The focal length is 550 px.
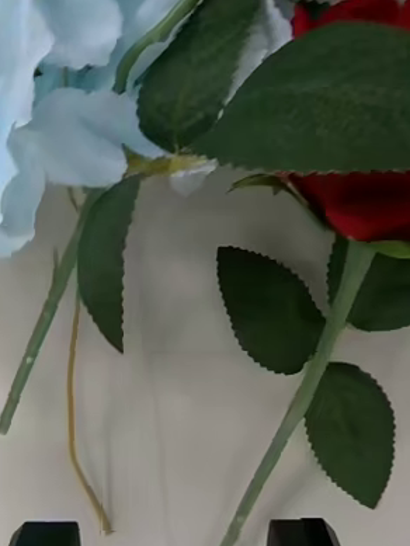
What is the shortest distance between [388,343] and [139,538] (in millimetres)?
189

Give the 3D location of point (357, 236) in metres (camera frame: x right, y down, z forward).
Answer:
(0.038, -0.009, 0.143)

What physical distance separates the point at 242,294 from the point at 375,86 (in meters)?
0.116

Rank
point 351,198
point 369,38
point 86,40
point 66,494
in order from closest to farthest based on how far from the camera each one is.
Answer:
point 369,38 < point 351,198 < point 86,40 < point 66,494

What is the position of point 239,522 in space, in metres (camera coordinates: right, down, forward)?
(0.015, 0.115, 0.257)

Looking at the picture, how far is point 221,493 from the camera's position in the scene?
0.267 m

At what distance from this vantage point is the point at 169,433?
0.912 feet

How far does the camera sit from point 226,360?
0.248 m

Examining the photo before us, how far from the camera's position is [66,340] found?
30.9 cm

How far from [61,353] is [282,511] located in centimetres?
14.7

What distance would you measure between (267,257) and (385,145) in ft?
0.374

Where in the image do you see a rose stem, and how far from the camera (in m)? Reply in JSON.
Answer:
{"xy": [281, 444], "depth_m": 0.220}

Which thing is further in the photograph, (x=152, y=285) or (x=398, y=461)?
(x=152, y=285)

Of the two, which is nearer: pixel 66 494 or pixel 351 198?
pixel 351 198

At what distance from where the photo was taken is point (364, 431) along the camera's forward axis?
212 millimetres

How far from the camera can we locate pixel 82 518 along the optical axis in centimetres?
33.4

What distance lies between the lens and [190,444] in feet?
0.890

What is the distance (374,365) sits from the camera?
21.1cm
